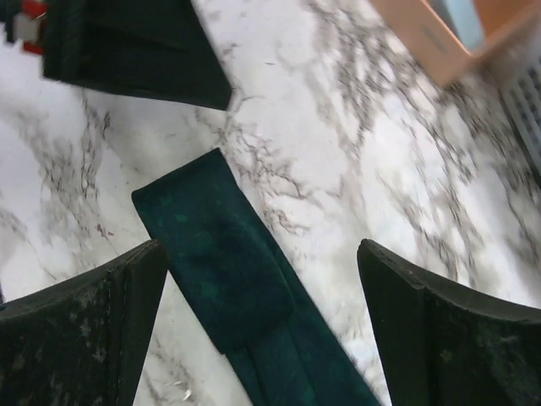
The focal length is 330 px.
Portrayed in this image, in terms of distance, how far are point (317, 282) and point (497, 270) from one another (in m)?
0.14

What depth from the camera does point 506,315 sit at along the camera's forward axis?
0.207ft

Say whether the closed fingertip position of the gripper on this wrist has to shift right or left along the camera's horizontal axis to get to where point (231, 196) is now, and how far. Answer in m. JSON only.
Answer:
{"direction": "left", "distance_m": 0.019}

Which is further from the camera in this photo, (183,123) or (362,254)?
(183,123)

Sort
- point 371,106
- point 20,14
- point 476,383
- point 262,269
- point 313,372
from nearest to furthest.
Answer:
1. point 476,383
2. point 20,14
3. point 262,269
4. point 313,372
5. point 371,106

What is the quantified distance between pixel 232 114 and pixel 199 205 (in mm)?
104

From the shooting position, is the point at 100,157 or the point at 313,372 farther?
the point at 100,157

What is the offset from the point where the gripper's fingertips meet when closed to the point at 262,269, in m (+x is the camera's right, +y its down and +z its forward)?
(0.000, 0.017, 0.042)

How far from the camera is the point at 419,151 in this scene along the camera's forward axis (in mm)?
267

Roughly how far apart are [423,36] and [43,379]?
0.32 meters

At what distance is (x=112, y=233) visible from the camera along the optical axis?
0.793ft

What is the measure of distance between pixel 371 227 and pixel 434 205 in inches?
2.15

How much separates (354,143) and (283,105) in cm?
6.6

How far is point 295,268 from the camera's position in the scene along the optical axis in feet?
0.79

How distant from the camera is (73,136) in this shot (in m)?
0.26

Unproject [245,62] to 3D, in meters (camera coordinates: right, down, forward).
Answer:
(-0.023, -0.122, 0.281)

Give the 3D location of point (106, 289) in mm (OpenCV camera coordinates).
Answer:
(-49, 25, 97)

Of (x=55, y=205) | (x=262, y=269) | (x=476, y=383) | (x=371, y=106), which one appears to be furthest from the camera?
(x=371, y=106)

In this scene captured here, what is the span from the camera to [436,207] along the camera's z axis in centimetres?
25.6

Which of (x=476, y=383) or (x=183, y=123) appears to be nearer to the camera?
(x=476, y=383)

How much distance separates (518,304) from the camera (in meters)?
0.08

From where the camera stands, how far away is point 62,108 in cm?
26.4

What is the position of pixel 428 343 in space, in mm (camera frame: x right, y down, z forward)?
(38, 34, 81)

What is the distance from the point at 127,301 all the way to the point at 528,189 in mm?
300

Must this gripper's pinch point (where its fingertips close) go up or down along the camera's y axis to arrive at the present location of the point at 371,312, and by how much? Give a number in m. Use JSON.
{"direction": "down", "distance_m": 0.023}

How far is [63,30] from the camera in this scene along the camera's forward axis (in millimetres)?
109

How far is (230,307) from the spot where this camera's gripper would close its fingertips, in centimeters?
5.7
